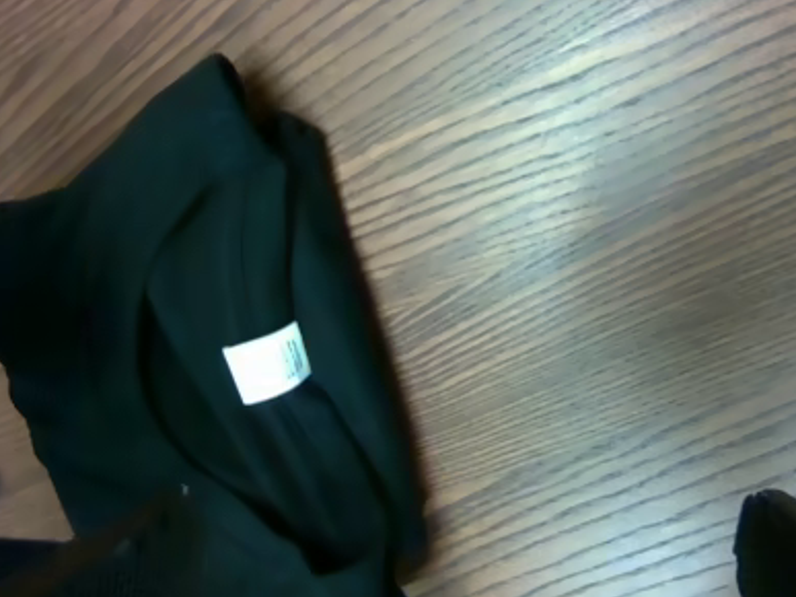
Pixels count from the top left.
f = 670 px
The arm's lateral step to align the jaws with the black garment @ 116,274 is 16 centimeters to the left.
